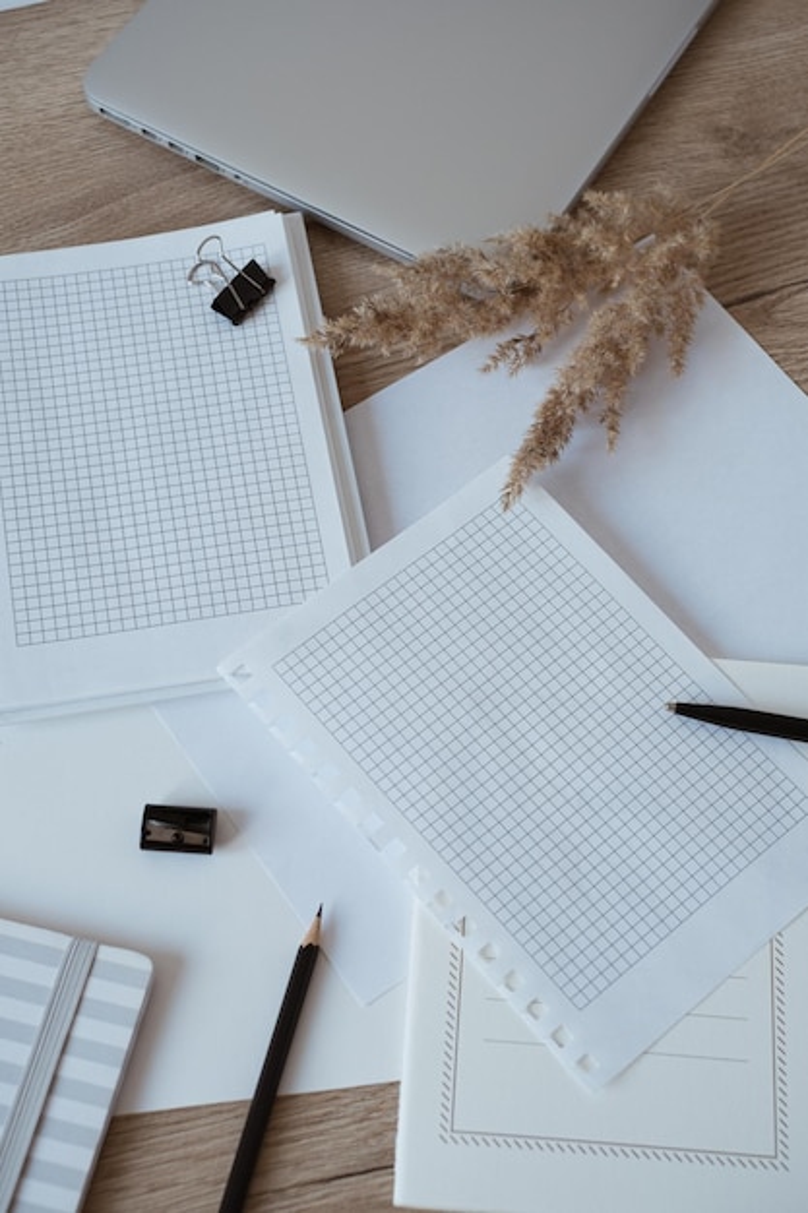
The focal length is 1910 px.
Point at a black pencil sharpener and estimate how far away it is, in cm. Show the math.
Position in the image: (177, 828)
Edge pixels: (140, 828), (214, 830)
Apparent size = sqrt((214 - 140)^2 + (830 - 828)^2) = 74 px
Actual size ≈ 2.7 cm
Depth = focal length * actual size / apparent size = 1910 * 2.7 / 74 = 69.7 cm
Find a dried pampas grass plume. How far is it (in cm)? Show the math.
Position in the image: (545, 301)
Edge pixels: (312, 343), (704, 274)
Apparent size = sqrt((704 - 312)^2 + (343 - 274)^2) = 398 px
Actual size ≈ 15.7 cm
Depth = focal length * actual size / apparent size = 1910 * 15.7 / 398 = 75.3 cm
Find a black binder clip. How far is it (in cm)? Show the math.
Position in the image: (231, 287)
Edge pixels: (196, 252), (256, 305)
Apparent size = sqrt((256 - 196)^2 + (305 - 252)^2) = 80 px
Actual size ≈ 3.2 cm
Depth = focal length * actual size / apparent size = 1910 * 3.2 / 80 = 76.4 cm
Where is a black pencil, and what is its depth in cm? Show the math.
Position in the image: (270, 1070)
Edge pixels: (227, 1210), (320, 907)
Apparent size = sqrt((320 - 227)^2 + (1210 - 907)^2) = 317 px
Actual size ≈ 11.1 cm
Depth = focal length * actual size / apparent size = 1910 * 11.1 / 317 = 66.9 cm
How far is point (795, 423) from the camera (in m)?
0.770
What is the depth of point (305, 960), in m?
0.688
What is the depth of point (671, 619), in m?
0.738
